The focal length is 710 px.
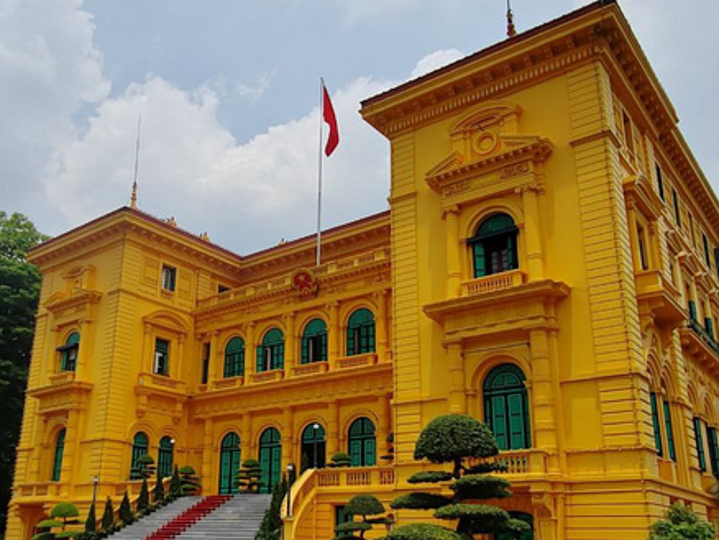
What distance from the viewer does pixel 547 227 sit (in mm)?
22731

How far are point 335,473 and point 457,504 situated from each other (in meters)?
14.8

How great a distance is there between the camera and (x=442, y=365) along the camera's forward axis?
22.8 m

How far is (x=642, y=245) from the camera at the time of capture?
2382 centimetres

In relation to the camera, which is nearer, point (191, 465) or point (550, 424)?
point (550, 424)

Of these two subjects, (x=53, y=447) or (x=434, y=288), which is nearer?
(x=434, y=288)

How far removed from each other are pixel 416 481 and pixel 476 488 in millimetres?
916

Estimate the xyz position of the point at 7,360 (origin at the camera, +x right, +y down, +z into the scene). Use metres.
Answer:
(-18.89, 4.83, 36.78)

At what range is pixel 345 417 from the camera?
29.2m

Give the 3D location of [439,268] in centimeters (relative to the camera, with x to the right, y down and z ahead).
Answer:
(262, -2, 2417)

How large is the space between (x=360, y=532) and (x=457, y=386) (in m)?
5.81

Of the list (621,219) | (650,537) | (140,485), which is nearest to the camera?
(650,537)

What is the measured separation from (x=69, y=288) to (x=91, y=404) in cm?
633

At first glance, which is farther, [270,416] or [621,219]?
[270,416]

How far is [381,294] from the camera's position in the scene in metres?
29.9

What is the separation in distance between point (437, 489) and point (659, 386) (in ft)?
25.1

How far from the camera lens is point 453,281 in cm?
2326

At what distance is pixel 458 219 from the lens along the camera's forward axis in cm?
2420

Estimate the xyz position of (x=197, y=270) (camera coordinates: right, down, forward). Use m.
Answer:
(-8.37, 0.02, 36.48)

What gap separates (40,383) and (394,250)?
19.7 meters

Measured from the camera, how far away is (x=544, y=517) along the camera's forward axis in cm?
1939

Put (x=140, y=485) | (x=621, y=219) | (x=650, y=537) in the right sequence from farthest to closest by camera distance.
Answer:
1. (x=140, y=485)
2. (x=621, y=219)
3. (x=650, y=537)

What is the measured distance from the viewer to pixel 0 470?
38078 millimetres
